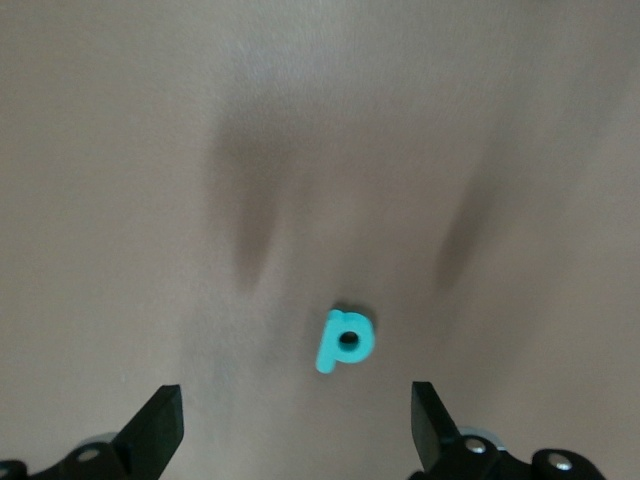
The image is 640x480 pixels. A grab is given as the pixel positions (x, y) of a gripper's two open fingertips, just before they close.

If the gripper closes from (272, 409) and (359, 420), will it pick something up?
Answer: No

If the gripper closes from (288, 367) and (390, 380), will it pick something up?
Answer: No

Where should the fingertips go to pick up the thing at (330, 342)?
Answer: [[298, 335], [392, 345]]

